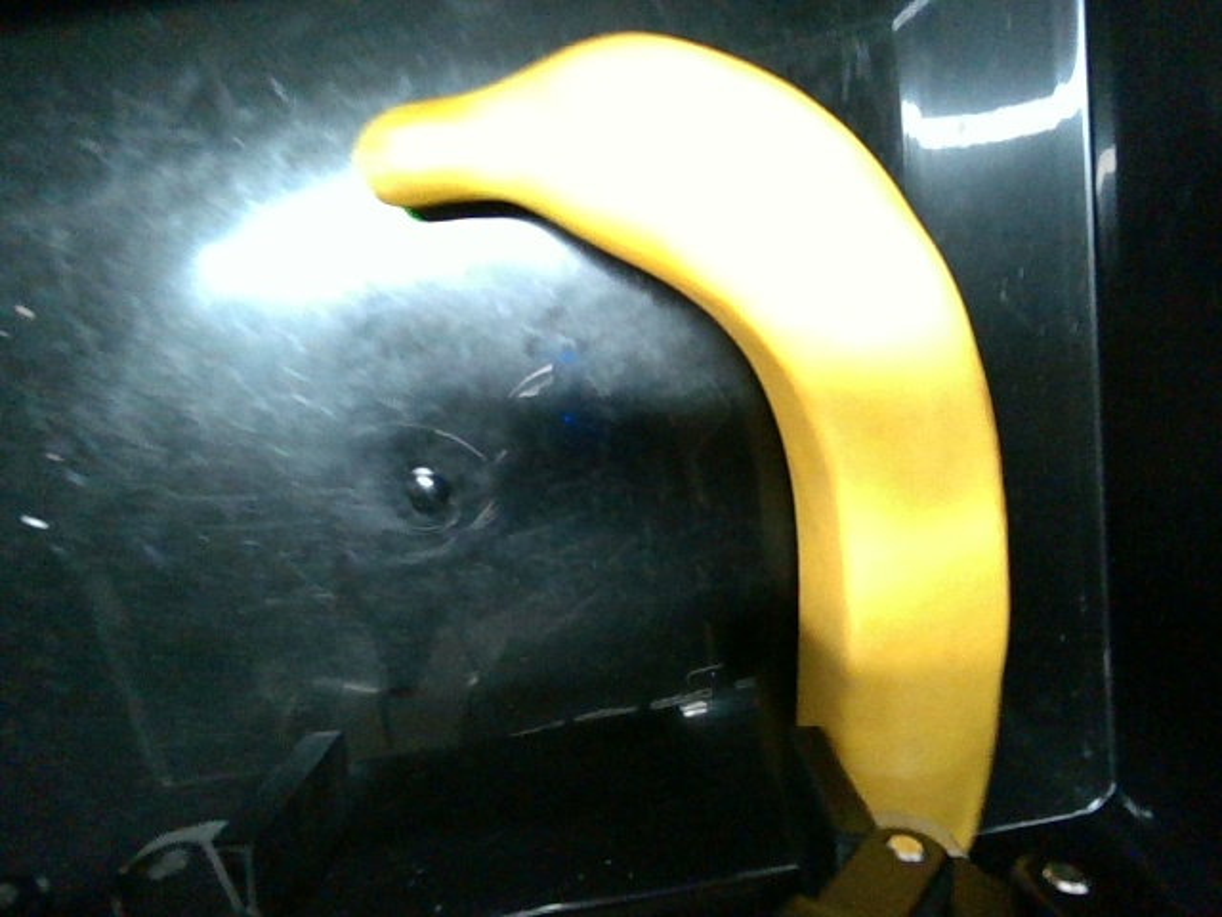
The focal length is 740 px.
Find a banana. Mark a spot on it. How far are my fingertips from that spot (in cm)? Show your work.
Where the fingertips would meet: pixel (570, 746), depth ≈ 16.4 cm
Banana: pixel (673, 153), depth ≈ 12.0 cm
Ahead = object depth − fingertip depth = 12.0 − 16.4 = -4.4 cm
Right of the fingertips ≈ 1.9 cm
Down from the fingertips ≈ -11.3 cm
Total distance = √(ahead² + right² + down²) = √((-4.4)² + 1.9² + (-11.3)²) = 12.3 cm
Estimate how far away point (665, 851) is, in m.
0.181
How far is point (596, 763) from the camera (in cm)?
17.5
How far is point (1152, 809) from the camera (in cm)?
17.5
